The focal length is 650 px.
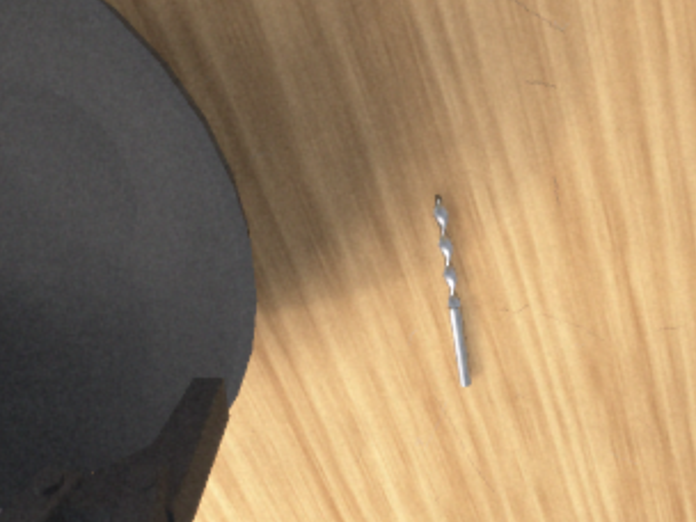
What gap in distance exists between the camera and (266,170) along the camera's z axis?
187mm

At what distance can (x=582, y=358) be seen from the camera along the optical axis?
203 millimetres

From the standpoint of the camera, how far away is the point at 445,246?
0.616ft

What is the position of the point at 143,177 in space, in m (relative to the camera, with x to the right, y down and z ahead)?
(-0.058, -0.024, 0.188)

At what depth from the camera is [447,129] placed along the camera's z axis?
0.572 feet

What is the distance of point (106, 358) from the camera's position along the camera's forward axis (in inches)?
8.16

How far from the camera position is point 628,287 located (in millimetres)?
190

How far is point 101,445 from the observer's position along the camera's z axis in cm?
19.5

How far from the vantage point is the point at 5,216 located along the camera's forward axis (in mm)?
200

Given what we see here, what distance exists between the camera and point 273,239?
0.647 ft
